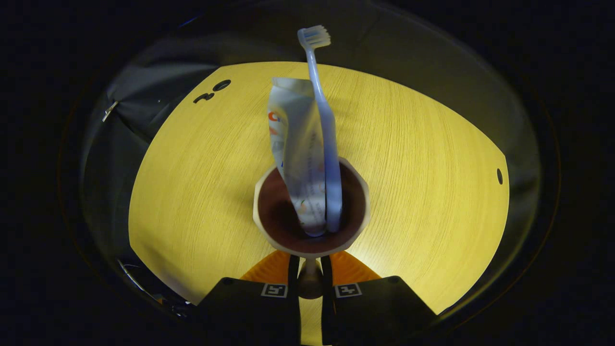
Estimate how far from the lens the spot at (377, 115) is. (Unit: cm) About 24.3 cm.
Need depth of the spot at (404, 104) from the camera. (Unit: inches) About 9.9 in.
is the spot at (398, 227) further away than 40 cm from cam No.
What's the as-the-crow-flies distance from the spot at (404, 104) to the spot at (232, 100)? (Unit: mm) About 380 mm.
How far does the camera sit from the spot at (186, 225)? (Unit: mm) About 203 mm.
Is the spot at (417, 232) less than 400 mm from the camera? Yes.
